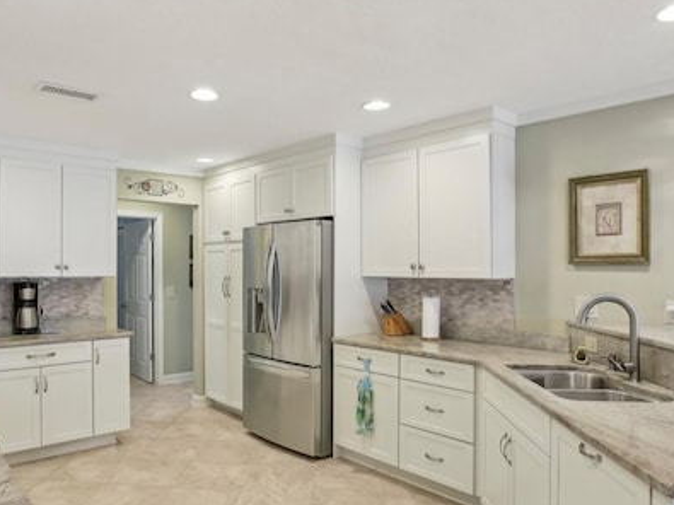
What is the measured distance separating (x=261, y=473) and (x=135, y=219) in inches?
140

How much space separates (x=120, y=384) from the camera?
3.83 m

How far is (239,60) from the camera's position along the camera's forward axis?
7.90 feet

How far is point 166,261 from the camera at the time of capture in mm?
5849

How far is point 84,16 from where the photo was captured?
1.93 metres

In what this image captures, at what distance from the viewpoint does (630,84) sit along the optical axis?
2.96m

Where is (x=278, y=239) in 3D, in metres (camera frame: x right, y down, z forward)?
(-0.44, -0.09, 3.90)

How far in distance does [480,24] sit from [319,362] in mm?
2373

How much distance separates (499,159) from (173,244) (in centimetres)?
387

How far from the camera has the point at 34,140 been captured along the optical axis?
3.73 metres

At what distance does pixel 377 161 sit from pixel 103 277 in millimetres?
2413

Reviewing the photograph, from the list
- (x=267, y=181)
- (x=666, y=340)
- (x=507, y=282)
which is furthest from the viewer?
(x=267, y=181)

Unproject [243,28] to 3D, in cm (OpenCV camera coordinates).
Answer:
(-38, -88, 209)

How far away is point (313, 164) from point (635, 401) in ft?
8.27

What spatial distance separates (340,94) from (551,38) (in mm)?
1069

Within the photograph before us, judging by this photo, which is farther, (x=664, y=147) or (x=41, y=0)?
(x=664, y=147)

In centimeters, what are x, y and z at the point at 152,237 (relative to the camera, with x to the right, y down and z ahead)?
(-206, -16, 569)

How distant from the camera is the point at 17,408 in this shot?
3.31 meters

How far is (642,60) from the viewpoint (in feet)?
8.61

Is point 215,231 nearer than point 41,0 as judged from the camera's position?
No

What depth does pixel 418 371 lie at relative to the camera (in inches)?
128

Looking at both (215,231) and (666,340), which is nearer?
(666,340)

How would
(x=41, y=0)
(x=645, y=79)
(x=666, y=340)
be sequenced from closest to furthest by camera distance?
(x=41, y=0), (x=666, y=340), (x=645, y=79)
